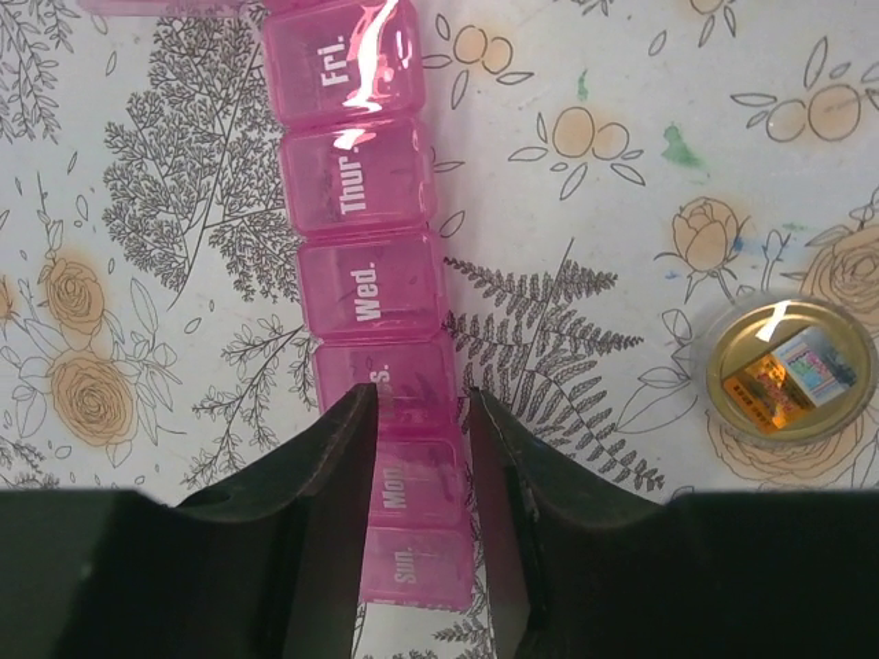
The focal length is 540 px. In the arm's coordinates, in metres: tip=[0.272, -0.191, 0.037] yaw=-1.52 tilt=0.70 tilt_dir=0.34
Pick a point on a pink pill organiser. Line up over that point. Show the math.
Pink pill organiser: at (344, 58)
Where the gripper would land: (423, 399)
Error right in the picture ≈ -0.020 m
Error up in the picture ≈ 0.087 m
Picture right, in the arm's axes = (cos(yaw), sin(yaw)) = (cos(-1.52), sin(-1.52)) = (0.051, -0.999)
Picture up, in the arm's axes = (-sin(yaw), cos(yaw)) = (0.999, 0.051)
Move = error right × picture right + error up × picture up = -0.020 × (0.051, -0.999) + 0.087 × (0.999, 0.051) = (0.086, 0.024) m
Goal = tip + move = (0.272, -0.191) + (0.086, 0.024) = (0.358, -0.167) m
Distance to move = √(0.086² + 0.024²) = 0.089 m
Lined up already (within 0.02 m)? 0.089 ≥ 0.02, so no
